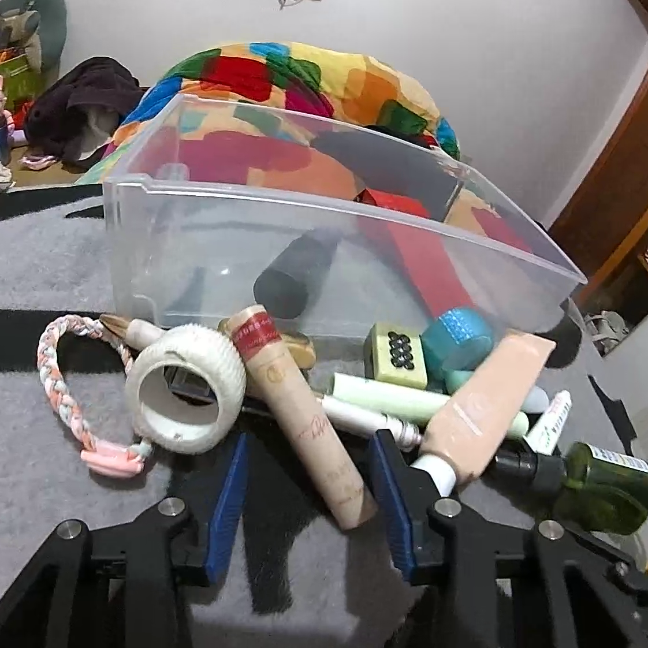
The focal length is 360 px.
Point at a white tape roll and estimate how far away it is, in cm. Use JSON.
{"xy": [174, 424], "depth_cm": 10.6}
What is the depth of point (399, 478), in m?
0.089
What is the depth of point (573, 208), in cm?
172.6
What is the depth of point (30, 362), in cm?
11.8
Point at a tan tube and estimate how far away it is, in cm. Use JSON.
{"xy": [302, 419], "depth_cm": 11.3}
